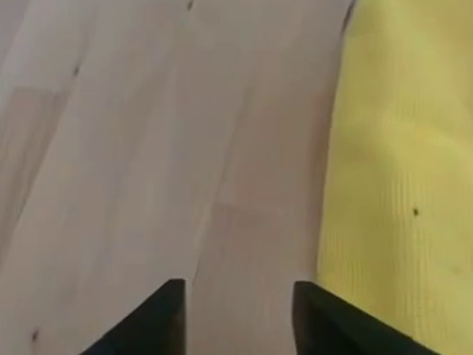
Suppose you drive the end effector forward by 20 cm. Would you still come up short of the yellow cloth at (x=468, y=194)? No.
The yellow cloth at (x=468, y=194): lateral and vertical shift needed to align the TCP? (Unit: centimeters) Reply in plain English. Before approaching the yellow cloth at (x=468, y=194), the arm must first move 9.4 cm right and 1.0 cm up.
